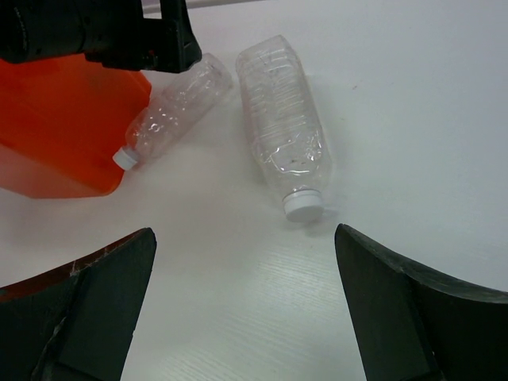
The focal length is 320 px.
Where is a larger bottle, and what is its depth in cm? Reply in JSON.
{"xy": [281, 119], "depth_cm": 32.9}
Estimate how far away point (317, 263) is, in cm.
32.5
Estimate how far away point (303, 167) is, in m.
0.308
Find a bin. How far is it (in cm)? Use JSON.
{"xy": [55, 119], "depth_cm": 39.1}
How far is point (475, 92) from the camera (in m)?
0.341
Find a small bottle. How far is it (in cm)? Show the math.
Location: (171, 111)
Edges: (117, 165), (223, 65)
Span in the image = sqrt((223 - 117)^2 + (165 - 65)^2) = 146 px
Actual span ≈ 21.2 cm
Depth = focal length * actual span / span in the image = 320 * 21.2 / 146 = 46.5 cm
